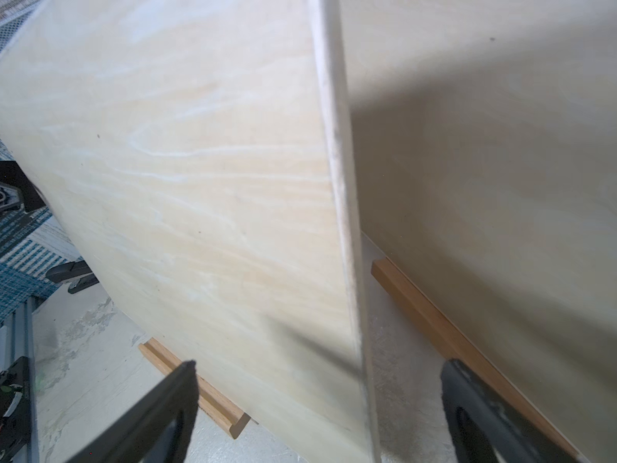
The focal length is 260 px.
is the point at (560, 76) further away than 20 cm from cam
nope
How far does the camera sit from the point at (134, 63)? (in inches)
3.4
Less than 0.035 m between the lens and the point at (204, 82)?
nope
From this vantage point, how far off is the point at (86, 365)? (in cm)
47.1
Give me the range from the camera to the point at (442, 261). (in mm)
218
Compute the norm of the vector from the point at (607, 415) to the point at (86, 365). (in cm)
65.6
